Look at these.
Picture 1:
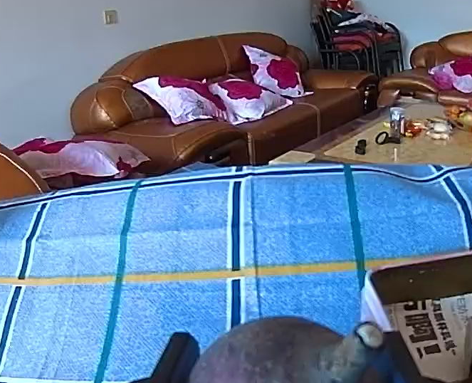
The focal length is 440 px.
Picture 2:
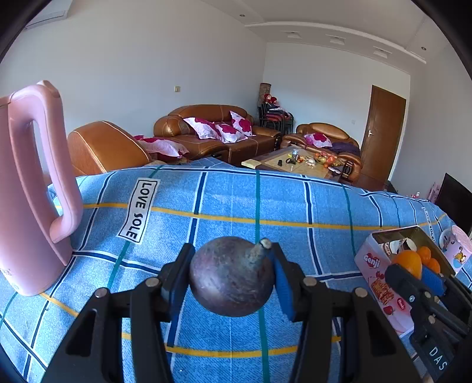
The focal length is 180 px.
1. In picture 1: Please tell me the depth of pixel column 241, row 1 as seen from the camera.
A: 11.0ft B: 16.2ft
A: 11.0ft
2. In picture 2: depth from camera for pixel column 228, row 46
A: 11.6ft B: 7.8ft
B: 7.8ft
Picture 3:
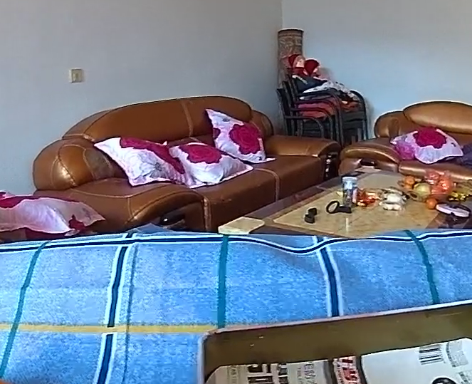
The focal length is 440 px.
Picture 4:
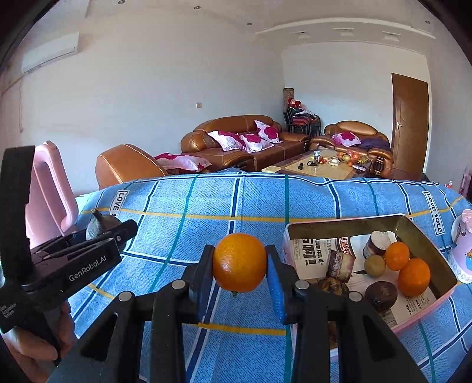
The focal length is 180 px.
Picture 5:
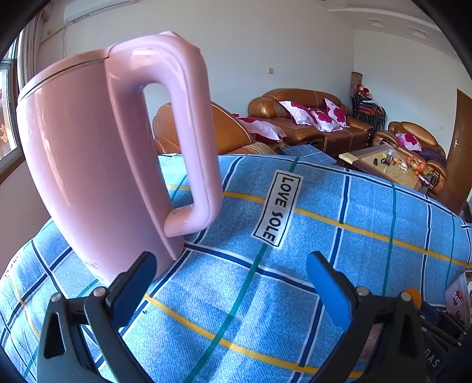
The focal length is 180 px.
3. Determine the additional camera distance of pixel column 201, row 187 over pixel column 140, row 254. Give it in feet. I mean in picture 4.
0.2ft
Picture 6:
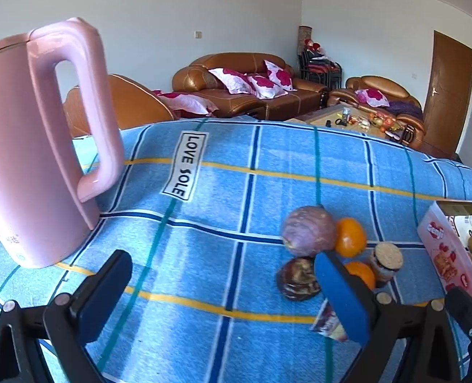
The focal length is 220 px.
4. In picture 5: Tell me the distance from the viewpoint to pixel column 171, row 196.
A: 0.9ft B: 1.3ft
A: 0.9ft
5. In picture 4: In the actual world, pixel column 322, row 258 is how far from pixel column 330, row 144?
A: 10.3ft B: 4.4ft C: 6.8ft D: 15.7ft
A: 10.3ft
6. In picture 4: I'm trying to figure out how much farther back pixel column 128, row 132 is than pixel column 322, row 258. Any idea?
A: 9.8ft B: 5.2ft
B: 5.2ft
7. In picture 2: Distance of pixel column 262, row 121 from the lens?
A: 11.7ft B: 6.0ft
A: 11.7ft
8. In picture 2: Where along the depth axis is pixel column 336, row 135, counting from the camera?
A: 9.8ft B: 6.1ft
A: 9.8ft
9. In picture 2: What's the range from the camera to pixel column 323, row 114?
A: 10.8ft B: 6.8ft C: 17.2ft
A: 10.8ft
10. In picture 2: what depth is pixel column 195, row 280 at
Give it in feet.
0.3ft
